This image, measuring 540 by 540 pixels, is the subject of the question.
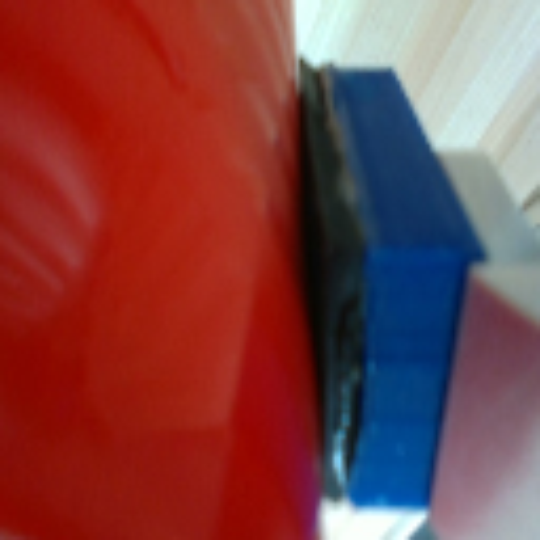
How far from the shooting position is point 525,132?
1.442 ft

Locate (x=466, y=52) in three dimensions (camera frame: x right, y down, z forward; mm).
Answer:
(146, -121, 394)

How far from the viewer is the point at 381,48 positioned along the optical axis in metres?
0.386

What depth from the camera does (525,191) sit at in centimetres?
47.6

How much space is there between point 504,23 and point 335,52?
124 mm

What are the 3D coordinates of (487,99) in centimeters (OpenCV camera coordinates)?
(17.2, -10.1, 41.8)

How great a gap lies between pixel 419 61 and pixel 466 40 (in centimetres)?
3.4

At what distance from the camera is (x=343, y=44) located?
0.381 metres

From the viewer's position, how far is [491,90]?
0.414m

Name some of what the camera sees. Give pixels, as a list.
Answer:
- red cup (149, 276)

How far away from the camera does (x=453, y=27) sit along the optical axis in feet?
1.253

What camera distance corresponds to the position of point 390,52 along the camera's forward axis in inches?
15.27

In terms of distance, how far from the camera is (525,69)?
40.7cm
